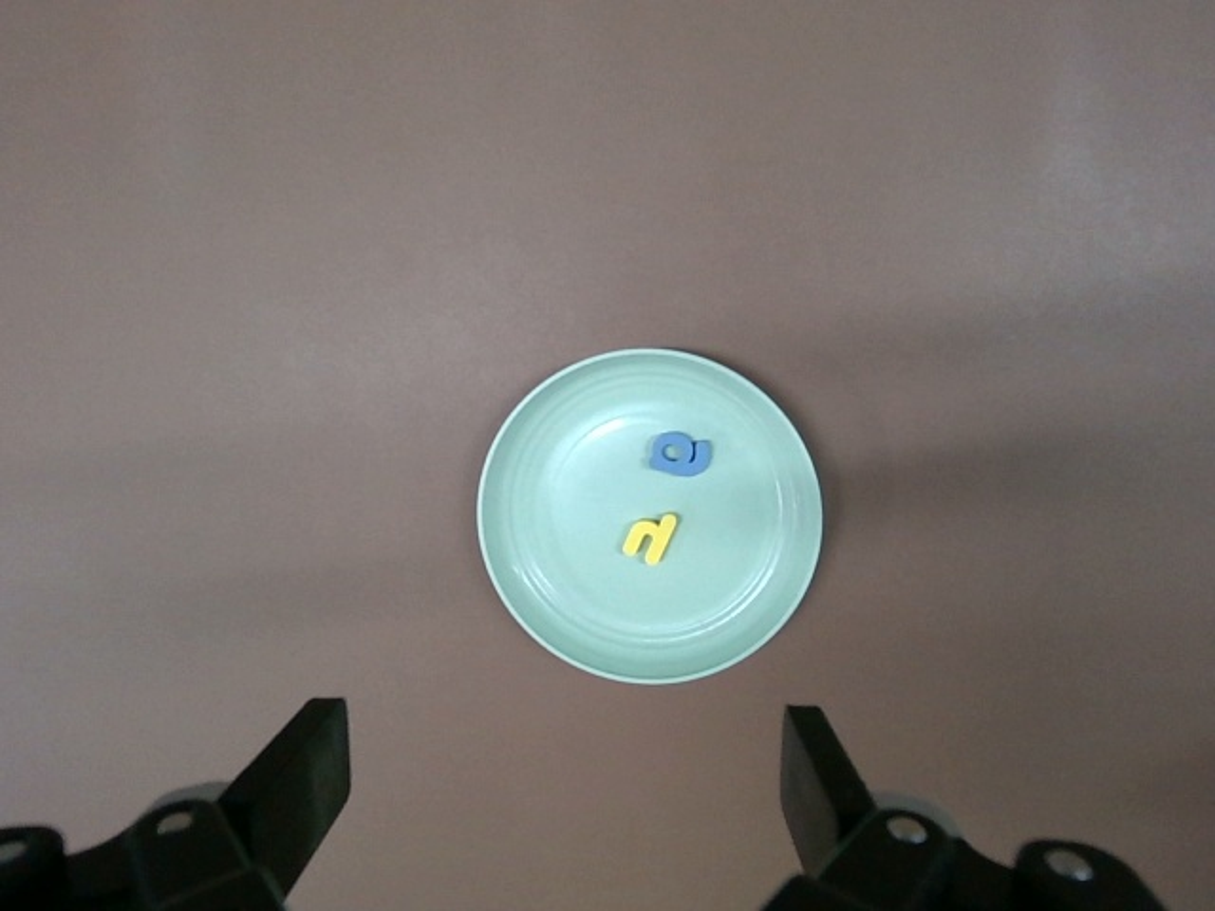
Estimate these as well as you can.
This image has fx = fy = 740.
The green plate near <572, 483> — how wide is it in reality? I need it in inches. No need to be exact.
8
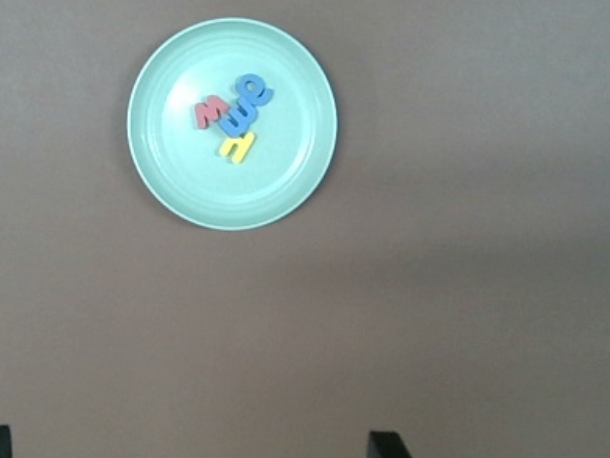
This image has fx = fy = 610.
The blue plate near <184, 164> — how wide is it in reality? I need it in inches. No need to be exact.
8
